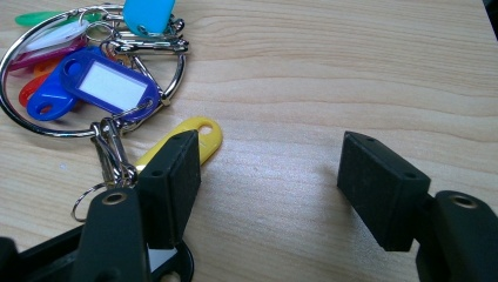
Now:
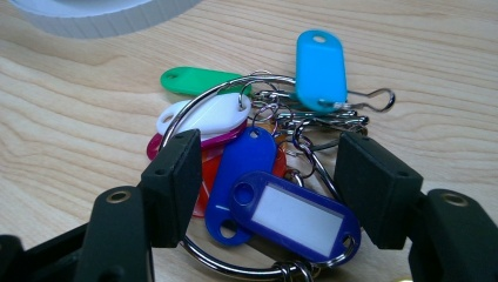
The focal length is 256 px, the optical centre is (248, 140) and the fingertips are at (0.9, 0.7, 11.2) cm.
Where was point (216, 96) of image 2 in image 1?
[63, 25]
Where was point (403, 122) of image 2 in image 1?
[208, 28]
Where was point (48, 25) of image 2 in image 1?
out of view
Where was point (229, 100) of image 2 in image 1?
[72, 24]
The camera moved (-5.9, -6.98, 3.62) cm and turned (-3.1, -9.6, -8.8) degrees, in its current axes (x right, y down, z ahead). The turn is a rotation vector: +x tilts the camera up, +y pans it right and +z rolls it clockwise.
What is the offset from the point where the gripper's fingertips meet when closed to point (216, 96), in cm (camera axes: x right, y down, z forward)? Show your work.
Same point in image 1: (63, 25)
Lens distortion: small
With the camera's turn undone = (63, 25) rotated by (3.1, 9.6, 8.8) degrees = (136, -3)
Disparity in y = -3 - 96 = -99 px
Pixels from centre = -3 - 140 = -143 px
Depth = (focal length · move down - pixels from centre · move ahead) / disparity = (256 · (-6.98) - (-143) · 3.62) / (-99) = (-1786.88 - (-517.66)) / (-99) = -1269.22 / (-99) = 12.8 cm
Right of the camera = (x - centre x) · depth / focal length = (216 - 248) · 12.8 / 256 = -1.6 cm
Down from the camera = (y - centre y) · depth / focal length = (96 - 140) · 12.8 / 256 = -2.2 cm
Offset = (right, down, depth) - fingertips = (-1.6, -2.2, 12.8) - (0.9, 0.7, 11.2) = (-2.5, -2.9, 1.6) cm
Would closing now pinch that exact spot? no
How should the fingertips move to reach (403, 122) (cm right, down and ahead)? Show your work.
Same point in image 1: (208, 28)
Lens distortion: small
With the camera's turn undone = (208, 28) rotated by (3.1, 9.6, 8.8) degrees = (270, 10)
Disparity in x = 270 - 403 = -133 px
Pixels from centre = 270 - 248 = 22 px
Depth = (focal length · move right - pixels from centre · move ahead) / disparity = (256 · (-5.9) - 22 · 3.62) / (-133) = (-1510.4 - 79.64) / (-133) = -1590.04 / (-133) = 12.0 cm
Right of the camera = (x - centre x) · depth / focal length = (403 - 248) · 12.0 / 256 = 7.3 cm
Down from the camera = (y - centre y) · depth / focal length = (122 - 140) · 12.0 / 256 = -0.8 cm
Offset = (right, down, depth) - fingertips = (7.3, -0.8, 12.0) - (0.9, 0.7, 11.2) = (6.4, -1.5, 0.8) cm
Would closing now pinch that exact spot? no
